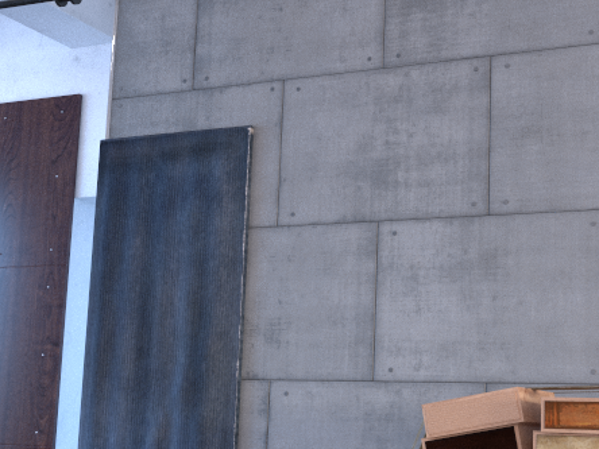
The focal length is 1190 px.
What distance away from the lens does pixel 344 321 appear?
5202mm

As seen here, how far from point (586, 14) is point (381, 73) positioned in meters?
0.93

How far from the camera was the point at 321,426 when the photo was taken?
516cm

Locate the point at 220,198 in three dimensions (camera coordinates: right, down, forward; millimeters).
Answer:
(-367, -119, 5557)

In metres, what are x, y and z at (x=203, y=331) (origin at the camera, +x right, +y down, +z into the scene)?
(-0.44, 0.49, 5.48)

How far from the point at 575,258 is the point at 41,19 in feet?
12.3

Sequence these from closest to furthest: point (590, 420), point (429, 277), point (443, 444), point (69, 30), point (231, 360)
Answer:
point (590, 420)
point (443, 444)
point (429, 277)
point (231, 360)
point (69, 30)

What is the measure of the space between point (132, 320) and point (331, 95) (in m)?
1.42

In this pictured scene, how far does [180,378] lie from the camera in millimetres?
5475

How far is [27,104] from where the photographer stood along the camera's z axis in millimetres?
7623

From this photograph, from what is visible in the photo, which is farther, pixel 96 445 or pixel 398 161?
pixel 96 445

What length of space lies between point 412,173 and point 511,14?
80cm

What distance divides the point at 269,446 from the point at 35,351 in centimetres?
247

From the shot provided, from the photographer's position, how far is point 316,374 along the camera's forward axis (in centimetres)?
522

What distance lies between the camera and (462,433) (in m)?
4.16

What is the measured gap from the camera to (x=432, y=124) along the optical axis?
204 inches

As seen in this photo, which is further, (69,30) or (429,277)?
(69,30)

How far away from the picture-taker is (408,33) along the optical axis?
17.4ft

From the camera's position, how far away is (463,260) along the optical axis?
500 centimetres

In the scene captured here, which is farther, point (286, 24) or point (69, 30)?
point (69, 30)

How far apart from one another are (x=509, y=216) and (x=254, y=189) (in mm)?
1237

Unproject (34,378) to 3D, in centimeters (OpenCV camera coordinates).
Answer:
(-160, 93, 720)

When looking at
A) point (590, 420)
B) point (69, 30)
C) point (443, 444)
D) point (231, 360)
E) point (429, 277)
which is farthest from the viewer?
point (69, 30)
